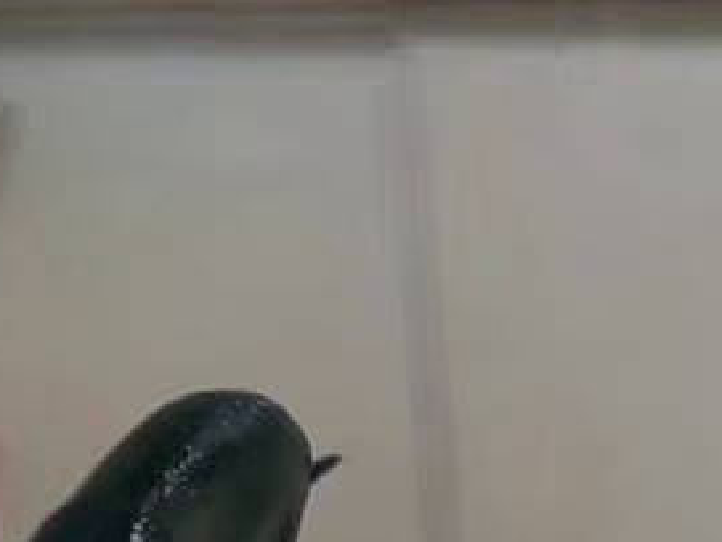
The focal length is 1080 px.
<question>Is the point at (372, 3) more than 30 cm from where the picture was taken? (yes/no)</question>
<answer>yes</answer>
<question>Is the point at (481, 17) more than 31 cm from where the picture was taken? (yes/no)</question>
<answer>yes</answer>
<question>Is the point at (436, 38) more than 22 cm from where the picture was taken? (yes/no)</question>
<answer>yes</answer>
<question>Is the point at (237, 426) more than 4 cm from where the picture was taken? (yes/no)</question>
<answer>yes</answer>
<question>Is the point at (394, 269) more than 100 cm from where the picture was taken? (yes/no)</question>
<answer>no</answer>
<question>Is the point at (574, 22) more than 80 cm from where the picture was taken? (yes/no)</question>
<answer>no</answer>
